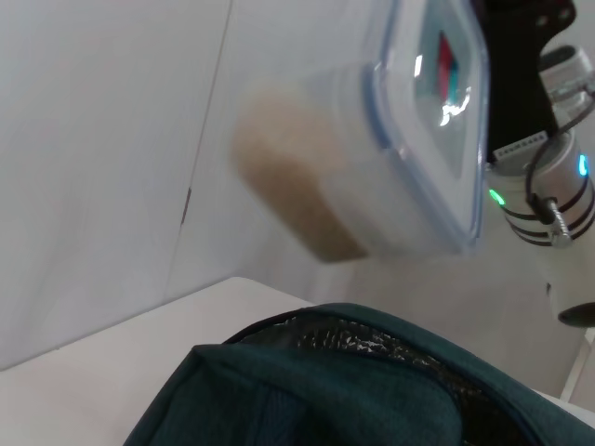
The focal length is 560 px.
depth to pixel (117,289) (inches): 22
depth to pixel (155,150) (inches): 21
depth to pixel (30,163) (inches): 16
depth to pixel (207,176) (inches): 25
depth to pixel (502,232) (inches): 48
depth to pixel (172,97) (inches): 20
